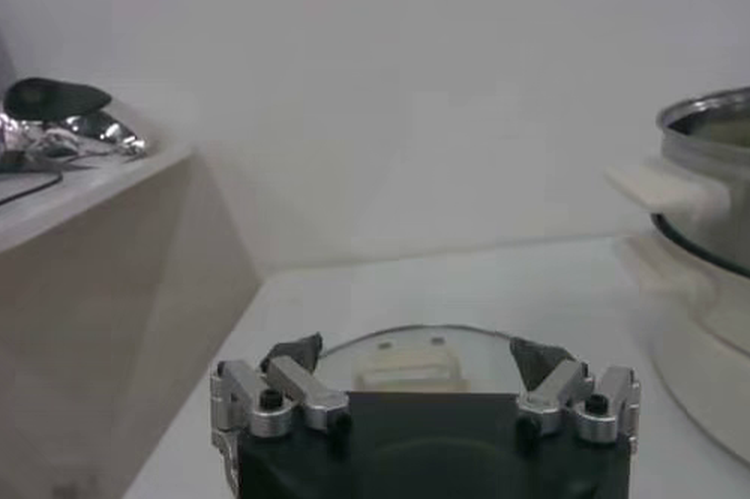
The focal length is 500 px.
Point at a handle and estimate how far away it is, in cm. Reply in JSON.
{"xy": [674, 191], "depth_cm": 30.0}
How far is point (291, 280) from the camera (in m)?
0.702
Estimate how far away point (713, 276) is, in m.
0.309
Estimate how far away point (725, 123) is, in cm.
41.2
